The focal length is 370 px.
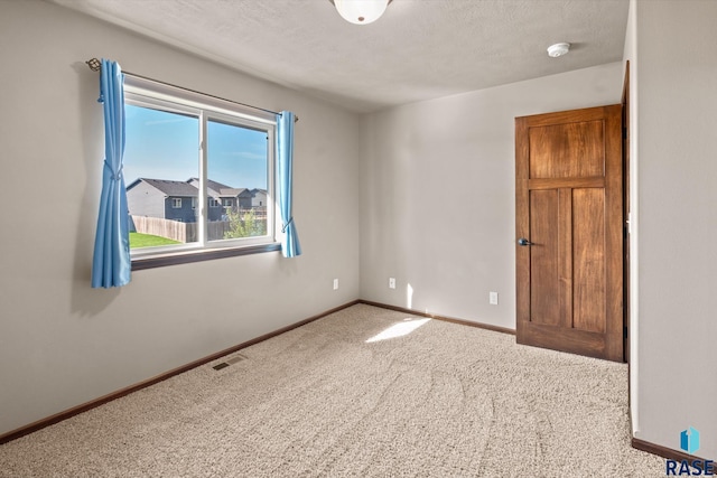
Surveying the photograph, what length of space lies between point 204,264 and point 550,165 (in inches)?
121

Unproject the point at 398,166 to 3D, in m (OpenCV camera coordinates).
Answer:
(0.48, -0.87, 4.41)

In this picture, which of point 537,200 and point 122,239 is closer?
point 122,239

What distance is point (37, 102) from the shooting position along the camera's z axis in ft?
6.97

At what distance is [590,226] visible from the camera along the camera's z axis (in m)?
3.05

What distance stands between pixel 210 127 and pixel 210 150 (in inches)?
7.8

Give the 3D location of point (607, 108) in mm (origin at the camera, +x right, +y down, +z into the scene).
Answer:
(2002, -1053, 2951)

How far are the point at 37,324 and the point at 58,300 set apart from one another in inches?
6.3

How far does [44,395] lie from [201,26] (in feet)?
8.16

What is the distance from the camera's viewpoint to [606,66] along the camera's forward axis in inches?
122

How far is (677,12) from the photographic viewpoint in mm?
1745

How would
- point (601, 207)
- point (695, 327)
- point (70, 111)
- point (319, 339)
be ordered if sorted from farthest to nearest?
1. point (319, 339)
2. point (601, 207)
3. point (70, 111)
4. point (695, 327)

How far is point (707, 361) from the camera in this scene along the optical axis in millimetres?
1742

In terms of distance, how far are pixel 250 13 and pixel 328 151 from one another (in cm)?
205

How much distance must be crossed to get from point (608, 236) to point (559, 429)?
165 centimetres

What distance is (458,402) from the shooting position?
240 centimetres

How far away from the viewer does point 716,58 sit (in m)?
1.69

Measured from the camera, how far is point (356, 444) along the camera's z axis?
1.98 m

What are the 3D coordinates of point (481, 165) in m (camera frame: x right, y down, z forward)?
(1.26, -0.76, 3.76)

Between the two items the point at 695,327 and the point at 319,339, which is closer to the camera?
the point at 695,327

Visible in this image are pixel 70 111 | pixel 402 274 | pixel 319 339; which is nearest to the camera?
pixel 70 111

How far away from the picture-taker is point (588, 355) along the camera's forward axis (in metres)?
3.08
